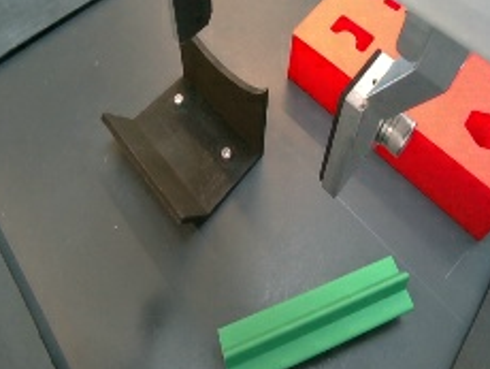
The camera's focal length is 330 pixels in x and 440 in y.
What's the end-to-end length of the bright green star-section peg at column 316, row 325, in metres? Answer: 0.149 m
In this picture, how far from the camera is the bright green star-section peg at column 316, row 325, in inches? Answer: 9.7 in
